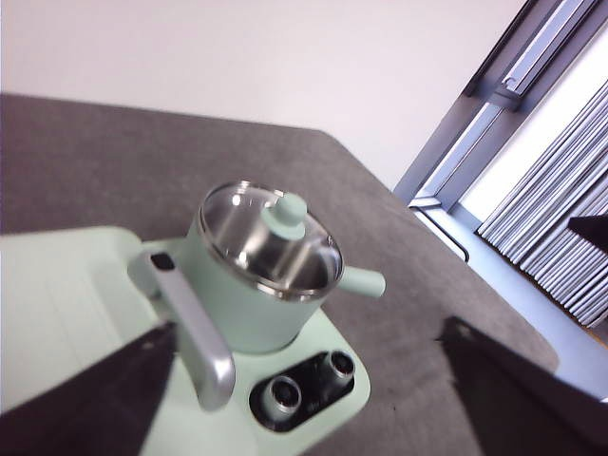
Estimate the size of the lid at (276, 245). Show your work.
Actual span: about 15.1 cm
Opposite edges: (218, 187), (325, 294)
Span in the image = sqrt((325 - 218)^2 + (294 - 187)^2) = 151 px
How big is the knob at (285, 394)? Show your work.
Actual span: about 3.5 cm
Opposite edges: (264, 410), (298, 385)
Span in the image = sqrt((298 - 264)^2 + (410 - 385)^2) = 42 px
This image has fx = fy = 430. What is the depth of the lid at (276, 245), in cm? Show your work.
Depth = focal length * actual span / span in the image = 430 * 15.1 / 151 = 43.0 cm
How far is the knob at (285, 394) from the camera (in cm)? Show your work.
Depth = focal length * actual span / span in the image = 430 * 3.5 / 42 = 35.8 cm
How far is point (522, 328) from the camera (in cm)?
86.5
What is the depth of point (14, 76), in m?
0.619
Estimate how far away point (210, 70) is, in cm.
82.3
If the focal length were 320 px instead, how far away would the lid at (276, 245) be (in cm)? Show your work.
Depth = focal length * actual span / span in the image = 320 * 15.1 / 151 = 32.0 cm
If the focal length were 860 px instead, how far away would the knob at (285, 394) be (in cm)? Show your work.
Depth = focal length * actual span / span in the image = 860 * 3.5 / 42 = 71.7 cm
